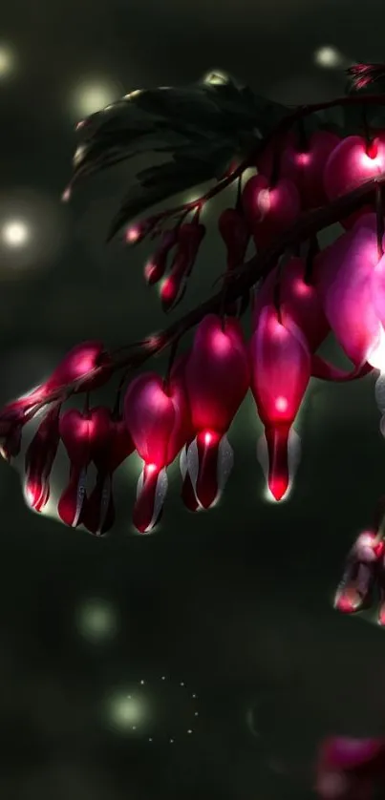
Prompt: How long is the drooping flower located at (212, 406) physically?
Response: 2.7 centimetres

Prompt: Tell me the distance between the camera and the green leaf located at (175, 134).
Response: 20.7 centimetres

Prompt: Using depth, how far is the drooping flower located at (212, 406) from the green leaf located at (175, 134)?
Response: 4.3 centimetres

